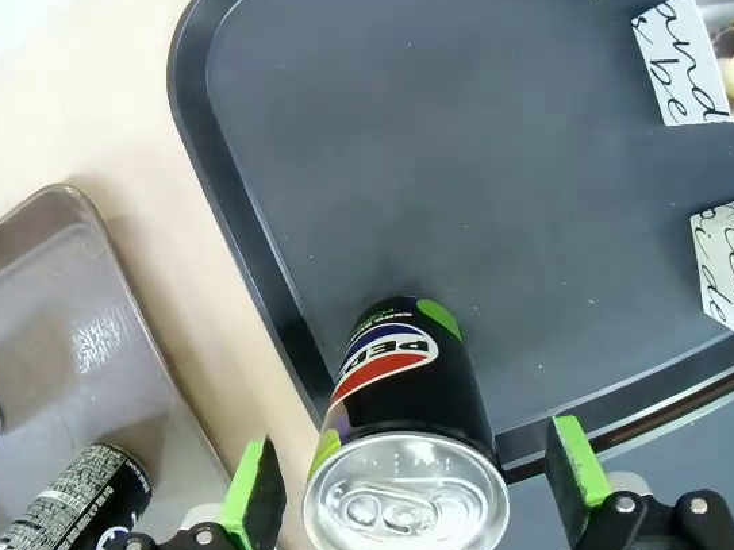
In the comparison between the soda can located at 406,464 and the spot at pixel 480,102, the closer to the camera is the soda can located at 406,464.
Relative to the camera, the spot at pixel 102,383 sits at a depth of 22.2 centimeters.
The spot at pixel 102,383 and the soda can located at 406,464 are 18.4 centimeters apart.
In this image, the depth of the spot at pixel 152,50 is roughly 17.8 centimeters.
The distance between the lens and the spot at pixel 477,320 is 21.6 centimeters.
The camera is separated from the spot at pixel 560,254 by 21.0 centimeters.
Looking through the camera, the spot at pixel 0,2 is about 16.3 centimeters away.
